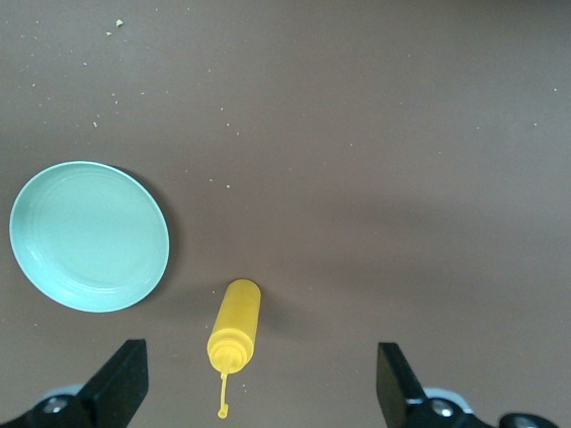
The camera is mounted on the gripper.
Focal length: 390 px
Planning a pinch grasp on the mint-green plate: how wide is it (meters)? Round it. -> 0.20 meters wide.
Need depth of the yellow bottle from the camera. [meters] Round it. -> Close to 0.39 meters.
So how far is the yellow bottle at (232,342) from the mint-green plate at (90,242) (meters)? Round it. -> The distance is about 0.25 meters.
